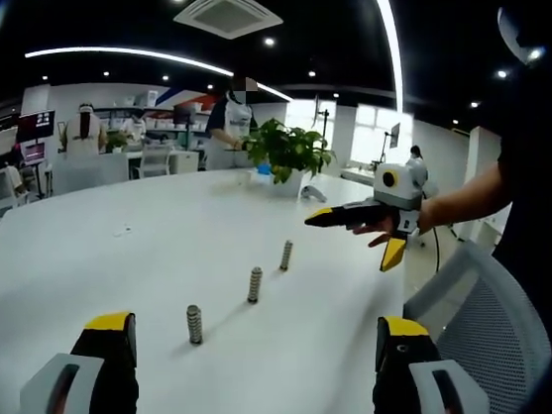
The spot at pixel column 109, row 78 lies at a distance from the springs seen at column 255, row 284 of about 5.454 meters.
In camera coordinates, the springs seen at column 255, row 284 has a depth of 0.271 meters.
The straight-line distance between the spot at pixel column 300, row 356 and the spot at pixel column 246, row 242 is 0.297 meters.
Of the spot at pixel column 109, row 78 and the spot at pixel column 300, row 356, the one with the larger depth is the spot at pixel column 109, row 78.
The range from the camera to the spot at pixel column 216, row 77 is 4.690 meters.
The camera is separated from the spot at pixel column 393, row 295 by 0.317 meters.
